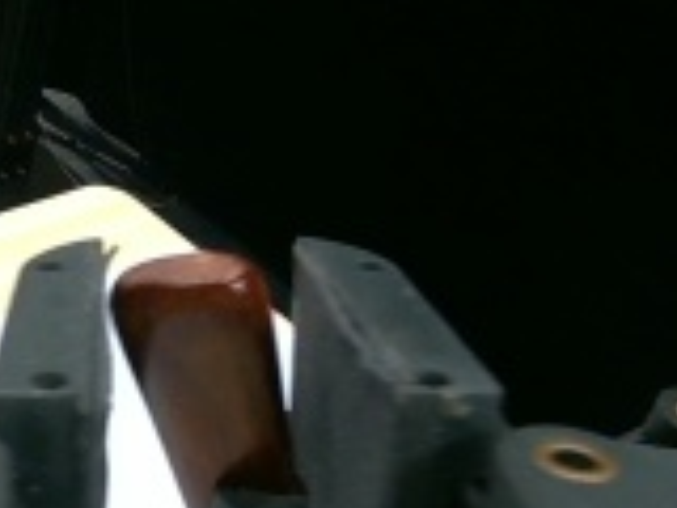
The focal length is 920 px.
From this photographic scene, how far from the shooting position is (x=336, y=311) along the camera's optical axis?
0.091m

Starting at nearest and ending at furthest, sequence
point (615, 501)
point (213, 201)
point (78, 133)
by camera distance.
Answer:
point (615, 501), point (213, 201), point (78, 133)

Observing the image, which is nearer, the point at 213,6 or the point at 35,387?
the point at 35,387

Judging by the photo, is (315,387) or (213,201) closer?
(315,387)

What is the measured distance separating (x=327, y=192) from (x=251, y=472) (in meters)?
1.241

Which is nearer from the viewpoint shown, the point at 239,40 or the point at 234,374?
the point at 234,374

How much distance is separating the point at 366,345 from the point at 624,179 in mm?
1081

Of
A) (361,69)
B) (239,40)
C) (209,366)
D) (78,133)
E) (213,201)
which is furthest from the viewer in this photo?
(78,133)

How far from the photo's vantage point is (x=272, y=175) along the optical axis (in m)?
1.394

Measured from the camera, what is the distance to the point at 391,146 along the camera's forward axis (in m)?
1.263

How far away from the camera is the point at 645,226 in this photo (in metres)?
1.121

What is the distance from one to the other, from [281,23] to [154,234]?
0.756 m

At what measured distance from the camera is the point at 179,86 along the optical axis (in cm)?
143.9

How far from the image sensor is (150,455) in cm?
42.9

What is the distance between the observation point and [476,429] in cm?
7.8

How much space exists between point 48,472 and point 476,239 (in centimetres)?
117.7

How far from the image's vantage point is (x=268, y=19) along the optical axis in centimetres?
130.3

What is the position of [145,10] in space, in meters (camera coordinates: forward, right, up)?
(1.419, -0.302, 0.385)

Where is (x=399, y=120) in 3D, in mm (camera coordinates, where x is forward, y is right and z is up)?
(1243, 74, 174)

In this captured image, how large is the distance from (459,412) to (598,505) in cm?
1.2

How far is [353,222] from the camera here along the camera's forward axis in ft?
4.381

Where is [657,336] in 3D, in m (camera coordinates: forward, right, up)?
(1.155, 0.354, -0.094)

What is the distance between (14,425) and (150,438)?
0.380m
